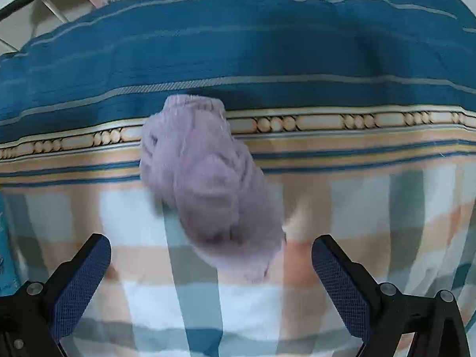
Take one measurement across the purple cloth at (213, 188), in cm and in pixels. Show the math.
Actual size ≈ 4.0 cm
Edges: (176, 210), (254, 165)
Size in pixels = √((254 - 176)² + (210 - 165)²) = 90 px
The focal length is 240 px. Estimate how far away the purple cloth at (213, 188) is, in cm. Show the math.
Depth = focal length · actual size / size in pixels = 240 · 4.0 / 90 = 10.7 cm
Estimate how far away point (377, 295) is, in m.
0.059
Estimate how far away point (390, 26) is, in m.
0.118
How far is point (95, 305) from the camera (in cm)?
15.4
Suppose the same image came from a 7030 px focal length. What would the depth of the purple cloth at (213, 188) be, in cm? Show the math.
Depth = focal length · actual size / size in pixels = 7030 · 4.0 / 90 = 312.4 cm
